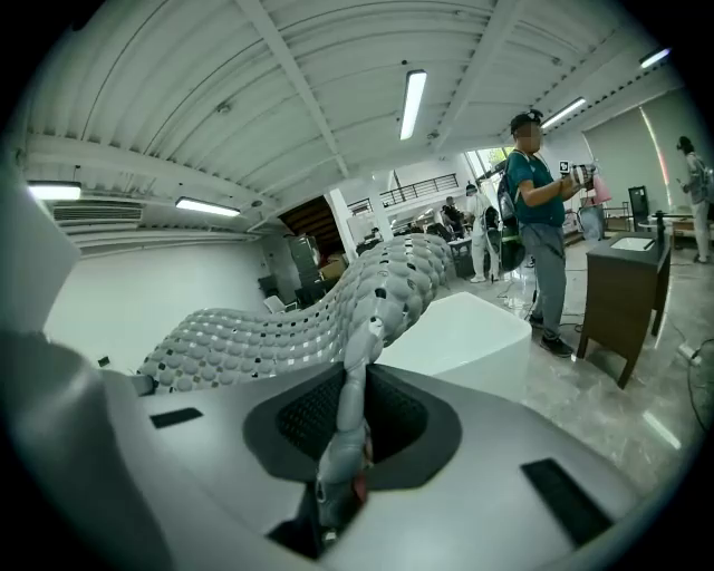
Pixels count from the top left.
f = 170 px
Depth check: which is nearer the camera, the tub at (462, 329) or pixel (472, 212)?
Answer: the tub at (462, 329)
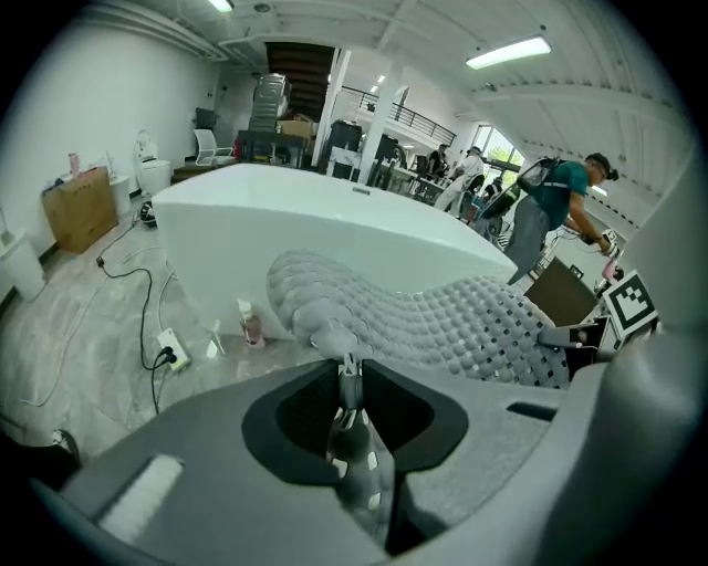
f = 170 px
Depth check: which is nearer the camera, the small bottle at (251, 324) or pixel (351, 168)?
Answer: the small bottle at (251, 324)
